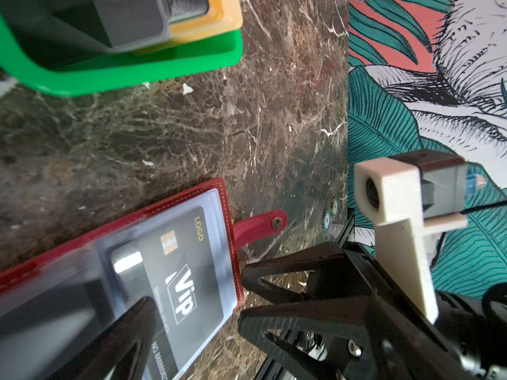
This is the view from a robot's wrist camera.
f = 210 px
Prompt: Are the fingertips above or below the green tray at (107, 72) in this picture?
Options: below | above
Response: below

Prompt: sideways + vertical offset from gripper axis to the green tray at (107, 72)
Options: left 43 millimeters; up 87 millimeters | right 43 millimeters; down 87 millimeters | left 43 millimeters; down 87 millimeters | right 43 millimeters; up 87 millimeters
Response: left 43 millimeters; up 87 millimeters

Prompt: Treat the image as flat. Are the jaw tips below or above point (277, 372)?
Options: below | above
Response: above

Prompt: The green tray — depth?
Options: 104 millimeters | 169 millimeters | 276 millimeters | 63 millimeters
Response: 63 millimeters

